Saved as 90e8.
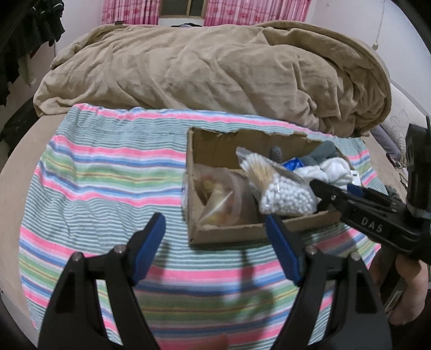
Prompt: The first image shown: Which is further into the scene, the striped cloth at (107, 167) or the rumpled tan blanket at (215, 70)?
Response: the rumpled tan blanket

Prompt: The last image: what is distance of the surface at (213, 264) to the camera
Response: 5.9 inches

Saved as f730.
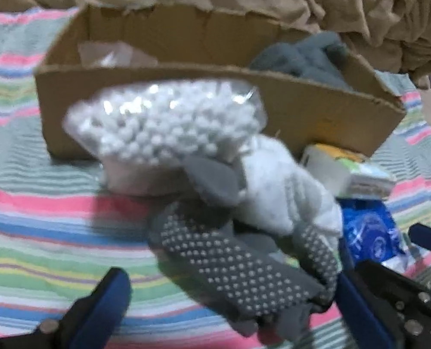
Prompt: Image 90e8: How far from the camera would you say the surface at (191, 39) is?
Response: 14.5 inches

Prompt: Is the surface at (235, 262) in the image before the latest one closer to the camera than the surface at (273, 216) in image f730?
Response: no

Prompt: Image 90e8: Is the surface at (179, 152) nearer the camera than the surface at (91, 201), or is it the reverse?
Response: the surface at (91, 201)

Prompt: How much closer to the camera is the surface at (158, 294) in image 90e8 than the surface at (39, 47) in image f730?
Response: 3.7 inches

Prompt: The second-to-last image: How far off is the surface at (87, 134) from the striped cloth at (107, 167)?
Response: 3.1 inches

